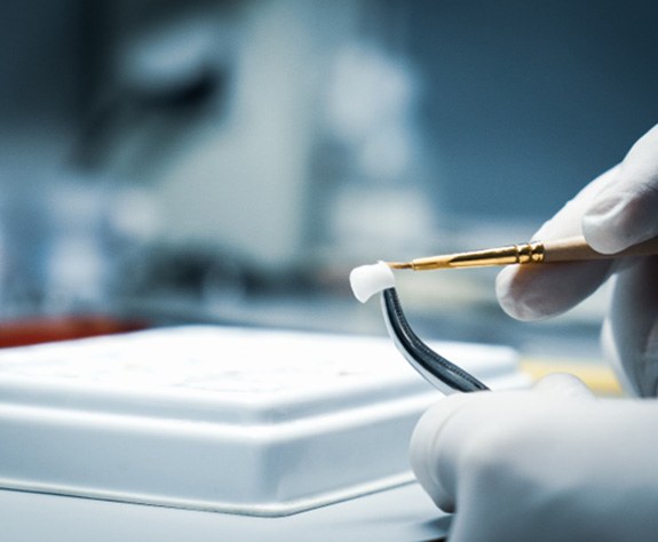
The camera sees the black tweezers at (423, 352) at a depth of 31.7 centimeters.
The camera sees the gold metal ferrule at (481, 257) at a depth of 31.3 centimeters.
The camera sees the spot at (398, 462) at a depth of 33.8 centimeters.
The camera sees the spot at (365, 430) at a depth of 32.8 centimeters.
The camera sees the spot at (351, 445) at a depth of 32.4 centimeters.
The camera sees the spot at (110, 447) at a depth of 31.4 centimeters.
